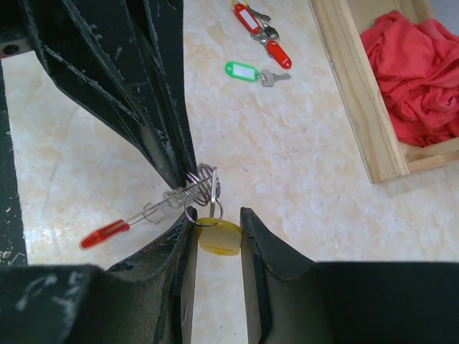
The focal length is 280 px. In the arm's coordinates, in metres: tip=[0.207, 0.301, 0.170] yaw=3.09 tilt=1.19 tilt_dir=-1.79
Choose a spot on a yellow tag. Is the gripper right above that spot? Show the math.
Yellow tag: at (220, 239)
Spot straight below the gripper: (163, 233)
Error right in the picture: about -0.007 m, ignoring height (the point only appears right of the landing spot because of the viewpoint)
Error up in the picture: about -0.015 m
Picture right, in the arm's axes = (cos(yaw), sin(yaw)) = (cos(3.09), sin(3.09)) = (-0.999, 0.052)
Picture up, in the arm's axes = (-sin(yaw), cos(yaw)) = (-0.052, -0.999)
Move = error right * picture right + error up * picture up = -0.007 * (-0.999, 0.052) + (-0.015) * (-0.052, -0.999) = (0.008, 0.015) m
New position = tip + move = (0.207, 0.301) + (0.008, 0.015) = (0.215, 0.316) m
Distance to move = sqrt(0.008^2 + 0.015^2) = 0.017 m
Lined up (within 0.02 m)? 0.017 < 0.02, so yes
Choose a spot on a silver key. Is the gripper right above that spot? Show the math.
Silver key: at (268, 78)
Spot straight below the gripper: (163, 233)
Error right in the picture: about 0.128 m
Error up in the picture: about 0.214 m
Picture right, in the arm's axes = (cos(yaw), sin(yaw)) = (cos(3.09), sin(3.09)) = (-0.999, 0.052)
Picture up, in the arm's axes = (-sin(yaw), cos(yaw)) = (-0.052, -0.999)
Move = error right * picture right + error up * picture up = 0.128 * (-0.999, 0.052) + 0.214 * (-0.052, -0.999) = (-0.139, -0.207) m
New position = tip + move = (0.207, 0.301) + (-0.139, -0.207) = (0.068, 0.094) m
Distance to move = sqrt((-0.139)^2 + (-0.207)^2) = 0.249 m
Lined up (within 0.02 m)? 0.249 >= 0.02, so no
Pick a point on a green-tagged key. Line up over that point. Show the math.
Green-tagged key: at (239, 71)
Spot straight below the gripper: (163, 233)
Error right in the picture: about 0.084 m
Error up in the picture: about 0.213 m
Picture right, in the arm's axes = (cos(yaw), sin(yaw)) = (cos(3.09), sin(3.09)) = (-0.999, 0.052)
Picture up, in the arm's axes = (-sin(yaw), cos(yaw)) = (-0.052, -0.999)
Move = error right * picture right + error up * picture up = 0.084 * (-0.999, 0.052) + 0.213 * (-0.052, -0.999) = (-0.095, -0.208) m
New position = tip + move = (0.207, 0.301) + (-0.095, -0.208) = (0.112, 0.093) m
Distance to move = sqrt((-0.095)^2 + (-0.208)^2) = 0.229 m
Lined up already (within 0.02 m)? 0.229 >= 0.02, so no
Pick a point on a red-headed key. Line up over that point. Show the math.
Red-headed key: at (242, 13)
Spot straight below the gripper: (163, 233)
Error right in the picture: about 0.085 m
Error up in the picture: about 0.303 m
Picture right, in the arm's axes = (cos(yaw), sin(yaw)) = (cos(3.09), sin(3.09)) = (-0.999, 0.052)
Picture up, in the arm's axes = (-sin(yaw), cos(yaw)) = (-0.052, -0.999)
Move = error right * picture right + error up * picture up = 0.085 * (-0.999, 0.052) + 0.303 * (-0.052, -0.999) = (-0.101, -0.298) m
New position = tip + move = (0.207, 0.301) + (-0.101, -0.298) = (0.106, 0.003) m
Distance to move = sqrt((-0.101)^2 + (-0.298)^2) = 0.315 m
Lined up already (within 0.02 m)? 0.315 >= 0.02, so no
